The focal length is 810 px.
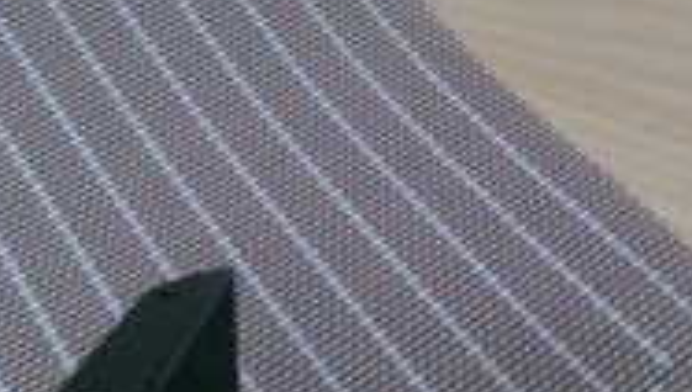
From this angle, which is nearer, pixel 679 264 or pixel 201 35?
pixel 679 264

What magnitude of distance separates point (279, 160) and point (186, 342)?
0.107 meters

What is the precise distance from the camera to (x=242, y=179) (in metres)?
0.182

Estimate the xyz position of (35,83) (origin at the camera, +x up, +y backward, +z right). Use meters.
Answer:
(0.027, -0.204, -0.076)

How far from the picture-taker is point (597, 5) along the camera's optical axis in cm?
21.1

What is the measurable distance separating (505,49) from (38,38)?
0.387ft

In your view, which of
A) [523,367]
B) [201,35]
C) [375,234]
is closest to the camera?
[523,367]

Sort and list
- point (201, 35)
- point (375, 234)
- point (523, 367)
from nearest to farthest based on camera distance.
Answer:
point (523, 367), point (375, 234), point (201, 35)

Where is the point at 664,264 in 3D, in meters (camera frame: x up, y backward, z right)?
(-0.014, -0.162, 0.066)

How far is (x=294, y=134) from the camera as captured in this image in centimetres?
18.9

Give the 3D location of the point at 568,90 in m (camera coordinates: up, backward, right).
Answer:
(0.025, -0.194, 0.054)

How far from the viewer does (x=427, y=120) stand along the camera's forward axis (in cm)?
19.0

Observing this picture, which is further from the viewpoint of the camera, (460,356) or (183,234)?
(183,234)

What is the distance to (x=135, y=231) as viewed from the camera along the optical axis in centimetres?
17.5

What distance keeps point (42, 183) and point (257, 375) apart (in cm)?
7.0

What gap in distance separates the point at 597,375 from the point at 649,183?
0.050 meters

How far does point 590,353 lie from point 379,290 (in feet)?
0.143

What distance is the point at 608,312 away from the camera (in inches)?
6.15

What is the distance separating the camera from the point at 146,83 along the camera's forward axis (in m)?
0.201

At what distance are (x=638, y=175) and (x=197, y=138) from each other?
100 millimetres

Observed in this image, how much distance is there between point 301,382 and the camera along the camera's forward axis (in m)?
0.152

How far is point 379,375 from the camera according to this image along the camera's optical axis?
152mm

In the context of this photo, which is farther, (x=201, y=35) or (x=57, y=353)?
(x=201, y=35)
